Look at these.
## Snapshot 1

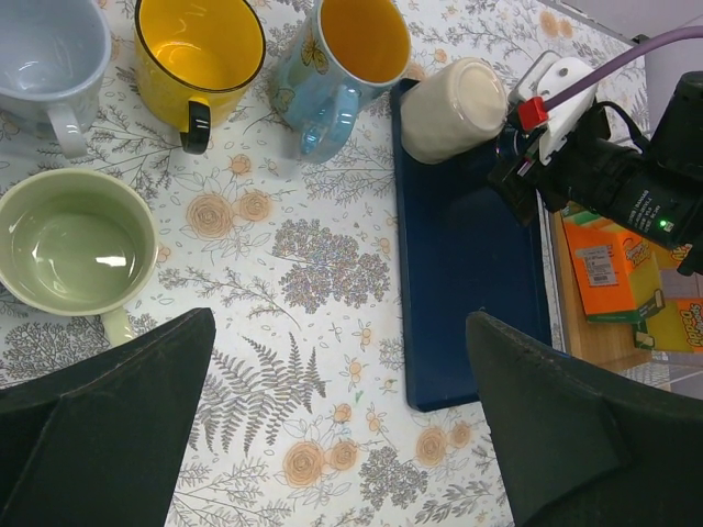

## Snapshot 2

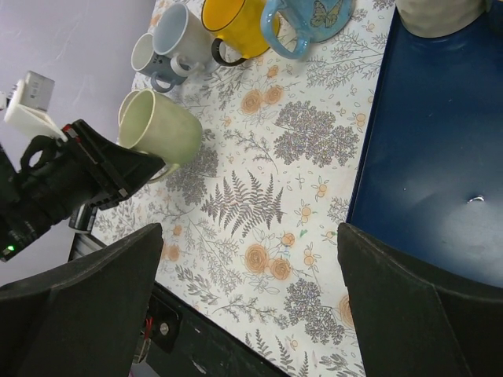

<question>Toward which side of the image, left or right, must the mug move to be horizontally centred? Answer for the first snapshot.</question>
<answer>Right</answer>
